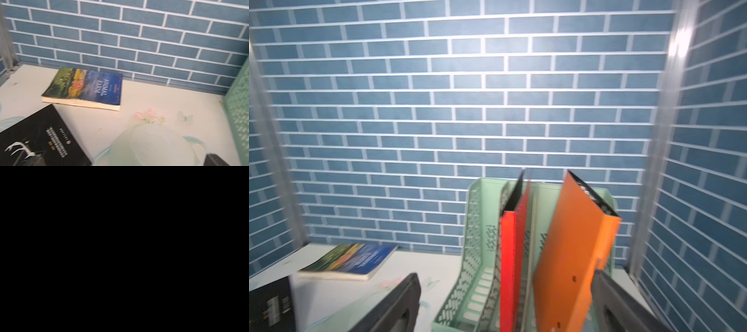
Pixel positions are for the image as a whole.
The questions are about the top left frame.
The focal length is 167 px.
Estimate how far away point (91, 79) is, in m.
0.523
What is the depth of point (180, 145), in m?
0.400
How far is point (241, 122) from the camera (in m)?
0.397
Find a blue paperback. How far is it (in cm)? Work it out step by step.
Location: (84, 87)
Edges: (50, 84), (121, 92)
Apparent size = sqrt((121 - 50)**2 + (92 - 84)**2) = 71 px
Real size ~ 20.7 cm
Distance from the camera = focal length * real size / apparent size = 167 * 20.7 / 71 = 48.7 cm
